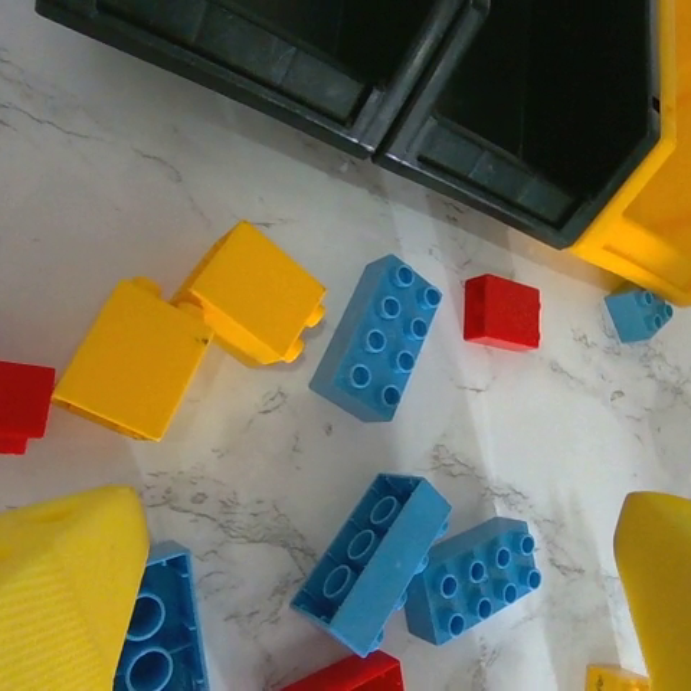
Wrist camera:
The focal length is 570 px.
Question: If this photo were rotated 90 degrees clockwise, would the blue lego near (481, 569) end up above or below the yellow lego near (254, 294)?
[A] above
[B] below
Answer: B

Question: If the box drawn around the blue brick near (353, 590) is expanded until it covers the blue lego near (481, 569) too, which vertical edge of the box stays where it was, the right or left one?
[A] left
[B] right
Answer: A

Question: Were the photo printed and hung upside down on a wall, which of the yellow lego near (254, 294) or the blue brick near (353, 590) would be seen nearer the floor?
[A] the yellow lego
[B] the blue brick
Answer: A

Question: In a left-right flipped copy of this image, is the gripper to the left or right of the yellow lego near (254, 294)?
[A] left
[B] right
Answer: A

